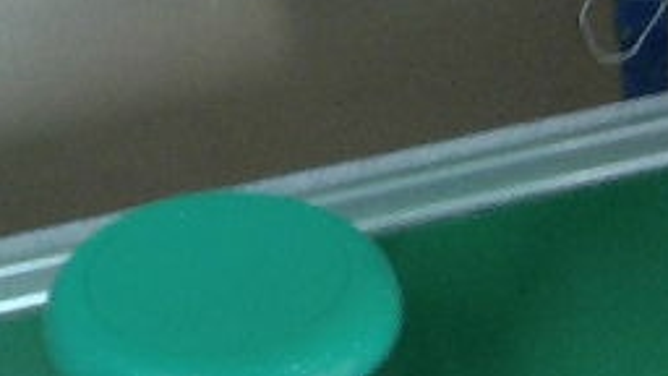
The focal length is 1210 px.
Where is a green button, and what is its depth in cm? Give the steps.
Position in the image: (215, 309)
Edge pixels: (48, 312), (400, 312)
Apparent span = 400 - 48 = 352 px
Real span: about 4.0 cm
Depth = focal length * real span / apparent span = 1210 * 4.0 / 352 = 13.8 cm
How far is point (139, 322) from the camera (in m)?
0.135
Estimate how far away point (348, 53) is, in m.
0.235
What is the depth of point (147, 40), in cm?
23.3
